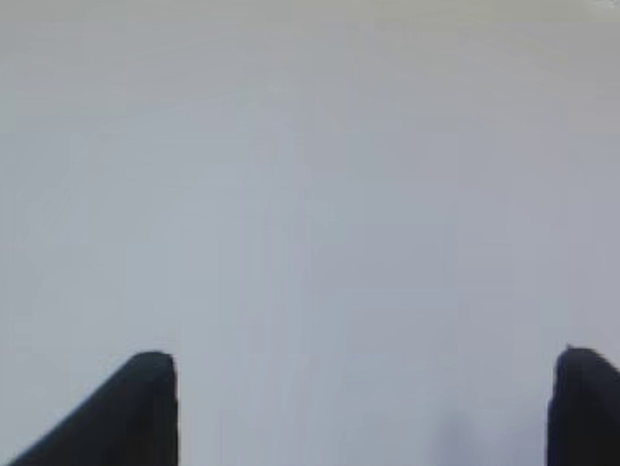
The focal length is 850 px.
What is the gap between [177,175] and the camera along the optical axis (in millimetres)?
412

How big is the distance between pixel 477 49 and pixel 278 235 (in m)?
0.166

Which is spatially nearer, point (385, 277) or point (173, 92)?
point (385, 277)

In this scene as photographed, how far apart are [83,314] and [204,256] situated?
57 mm

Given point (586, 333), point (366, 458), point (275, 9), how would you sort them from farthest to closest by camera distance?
point (275, 9)
point (586, 333)
point (366, 458)

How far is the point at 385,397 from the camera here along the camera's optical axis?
35.6 cm

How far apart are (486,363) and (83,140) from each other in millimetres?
219

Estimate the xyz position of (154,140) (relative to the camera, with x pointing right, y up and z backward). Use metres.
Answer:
(-0.077, 0.046, -0.423)

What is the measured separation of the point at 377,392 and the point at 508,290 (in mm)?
80

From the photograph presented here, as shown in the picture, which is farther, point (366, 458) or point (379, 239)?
point (379, 239)

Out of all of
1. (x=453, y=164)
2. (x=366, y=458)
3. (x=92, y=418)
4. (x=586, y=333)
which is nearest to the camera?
(x=92, y=418)

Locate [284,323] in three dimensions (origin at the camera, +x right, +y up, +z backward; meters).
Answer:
(-0.011, -0.039, -0.372)

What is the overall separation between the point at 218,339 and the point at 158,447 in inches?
10.15

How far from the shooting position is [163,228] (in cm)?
39.6

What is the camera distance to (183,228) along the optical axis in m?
0.396

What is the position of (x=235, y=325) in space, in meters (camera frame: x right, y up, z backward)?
(-0.032, -0.040, -0.371)

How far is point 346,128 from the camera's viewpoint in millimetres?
433

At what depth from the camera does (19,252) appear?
0.385 m

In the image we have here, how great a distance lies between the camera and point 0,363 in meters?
0.357

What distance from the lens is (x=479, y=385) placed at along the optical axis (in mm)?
360

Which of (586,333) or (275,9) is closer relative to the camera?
(586,333)

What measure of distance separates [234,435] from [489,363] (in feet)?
0.368

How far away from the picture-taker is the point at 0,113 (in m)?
0.427
